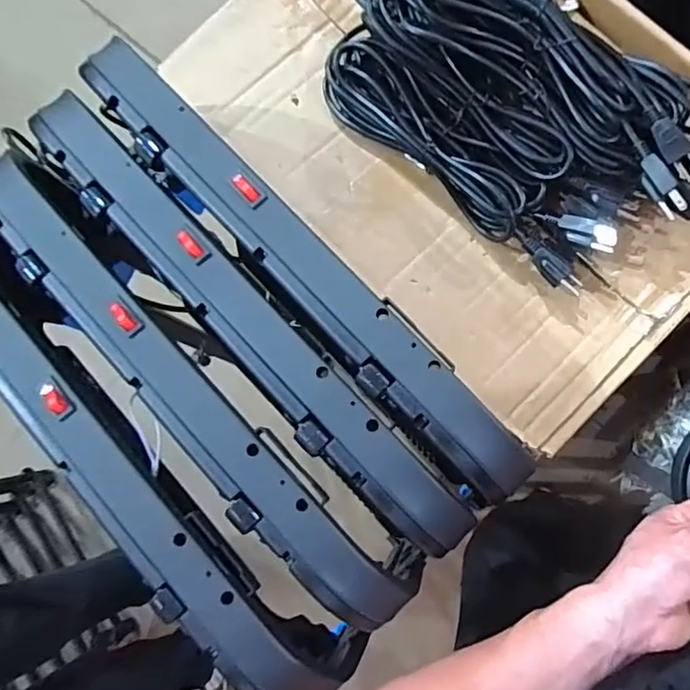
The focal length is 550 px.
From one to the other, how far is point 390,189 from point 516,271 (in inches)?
5.88

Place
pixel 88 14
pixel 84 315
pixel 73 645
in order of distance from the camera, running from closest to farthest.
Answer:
1. pixel 84 315
2. pixel 73 645
3. pixel 88 14

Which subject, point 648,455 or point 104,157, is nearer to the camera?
point 104,157

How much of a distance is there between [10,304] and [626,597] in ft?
1.624

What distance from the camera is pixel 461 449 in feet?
1.181

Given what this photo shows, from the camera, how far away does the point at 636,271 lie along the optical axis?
47.4cm

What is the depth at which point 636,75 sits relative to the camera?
1.370 ft

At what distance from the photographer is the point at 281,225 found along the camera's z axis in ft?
1.315

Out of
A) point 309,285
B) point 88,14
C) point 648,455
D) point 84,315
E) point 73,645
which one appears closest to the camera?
point 309,285

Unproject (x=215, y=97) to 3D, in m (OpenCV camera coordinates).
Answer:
(-0.117, -0.241, 0.576)

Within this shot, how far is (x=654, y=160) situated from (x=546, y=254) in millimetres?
116

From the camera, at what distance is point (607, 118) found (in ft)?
1.413

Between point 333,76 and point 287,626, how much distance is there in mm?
507

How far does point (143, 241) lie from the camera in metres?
0.425

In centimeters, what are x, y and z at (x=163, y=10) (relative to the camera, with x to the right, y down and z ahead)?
(-48.6, -95.9, 172.9)

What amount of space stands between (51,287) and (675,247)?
516 mm

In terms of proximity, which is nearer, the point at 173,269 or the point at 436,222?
the point at 173,269

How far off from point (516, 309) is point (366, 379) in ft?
0.666

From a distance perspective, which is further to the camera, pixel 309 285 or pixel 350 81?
pixel 350 81

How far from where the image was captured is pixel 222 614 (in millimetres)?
390

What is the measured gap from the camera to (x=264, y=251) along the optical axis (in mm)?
400

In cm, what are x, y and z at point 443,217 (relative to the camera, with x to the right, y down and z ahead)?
(10.3, -12.7, 53.5)

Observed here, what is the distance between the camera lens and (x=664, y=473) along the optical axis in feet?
1.581
